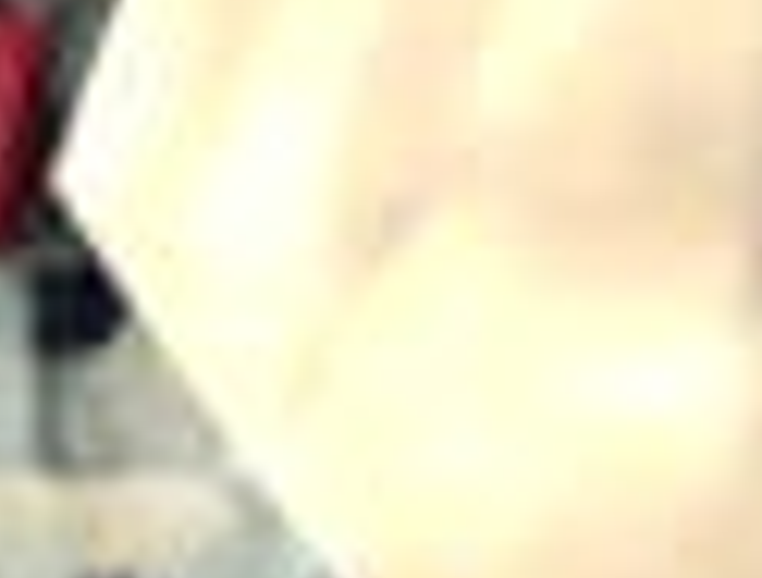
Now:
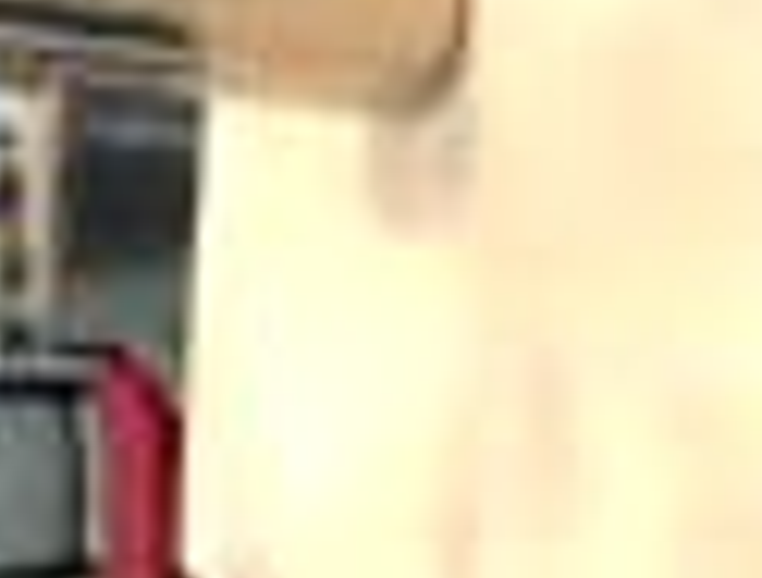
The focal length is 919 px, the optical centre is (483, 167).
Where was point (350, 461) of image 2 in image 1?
[275, 107]
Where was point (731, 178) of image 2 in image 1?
out of view
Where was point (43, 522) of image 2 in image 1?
out of view
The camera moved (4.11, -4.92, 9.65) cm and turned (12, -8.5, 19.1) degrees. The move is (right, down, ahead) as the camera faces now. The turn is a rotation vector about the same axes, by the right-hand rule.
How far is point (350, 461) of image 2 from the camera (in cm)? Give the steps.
Match in image 1: (275, 107)
Lens distortion: too large to triangulate
Estimated depth: about 49.9 cm
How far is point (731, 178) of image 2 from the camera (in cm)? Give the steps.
Match in image 1: out of view, so can't triangulate
Estimated depth: about 30.1 cm
